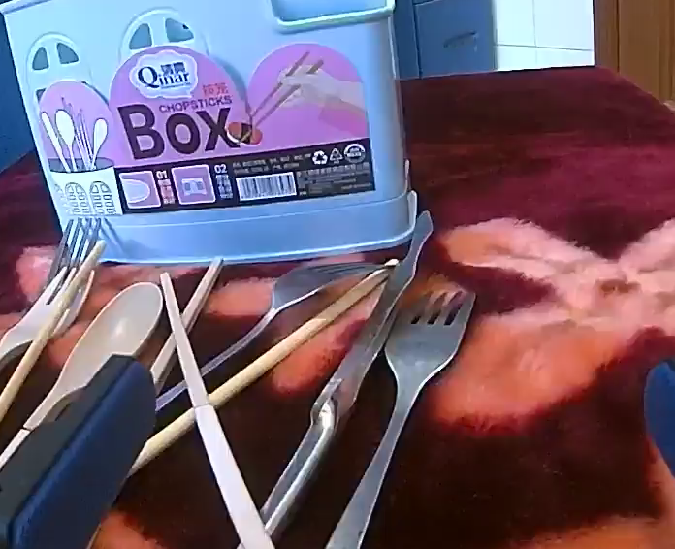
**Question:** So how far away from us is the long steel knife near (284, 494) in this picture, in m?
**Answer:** 0.145

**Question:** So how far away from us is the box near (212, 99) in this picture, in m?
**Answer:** 0.242

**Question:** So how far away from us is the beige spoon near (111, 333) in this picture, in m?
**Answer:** 0.212

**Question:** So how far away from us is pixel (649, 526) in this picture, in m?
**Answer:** 0.119

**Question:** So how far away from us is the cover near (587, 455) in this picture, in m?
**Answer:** 0.142

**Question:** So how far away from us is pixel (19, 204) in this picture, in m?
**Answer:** 0.400

